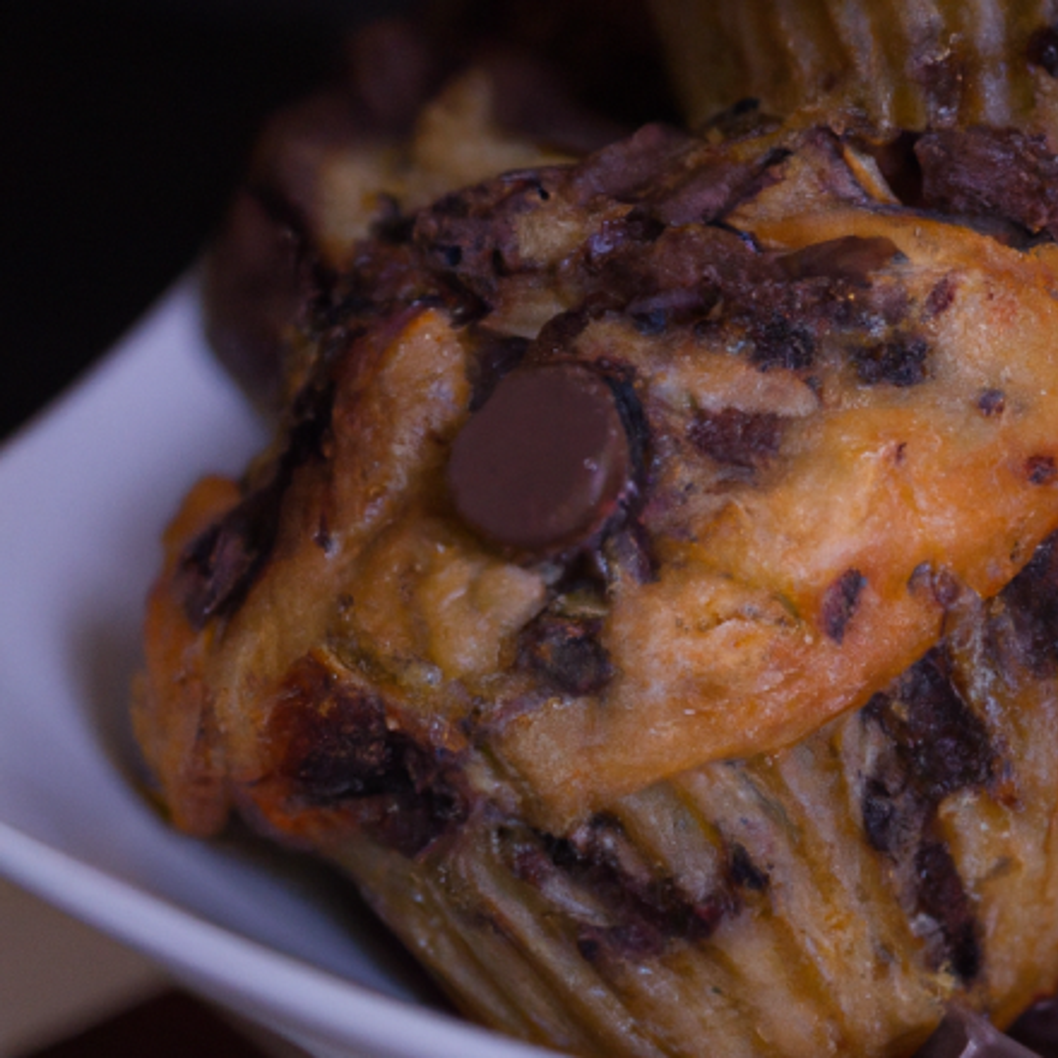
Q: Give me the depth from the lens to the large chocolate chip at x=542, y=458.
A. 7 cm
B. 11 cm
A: B
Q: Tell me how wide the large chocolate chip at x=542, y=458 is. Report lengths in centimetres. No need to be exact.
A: 1 cm.
